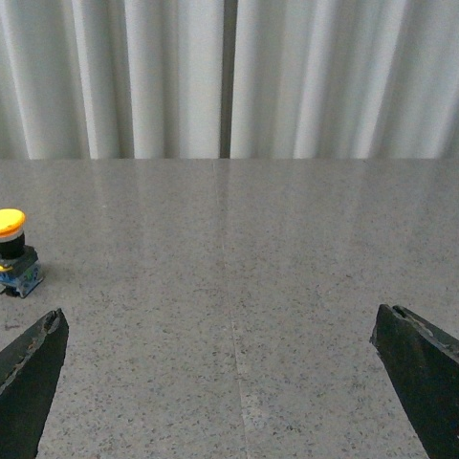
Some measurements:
I want to know the distance between the gripper fingertips and the yellow cap.
A) 28 centimeters B) 79 centimeters C) 47 centimeters D) 133 centimeters
A) 28 centimeters

